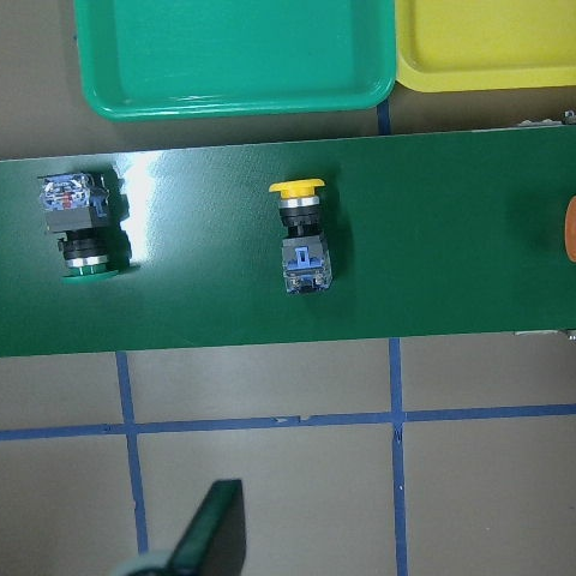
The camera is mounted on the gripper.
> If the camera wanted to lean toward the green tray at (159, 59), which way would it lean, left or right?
left
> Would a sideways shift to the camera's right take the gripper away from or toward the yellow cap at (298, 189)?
away from
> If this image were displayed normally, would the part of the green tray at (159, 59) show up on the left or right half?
left
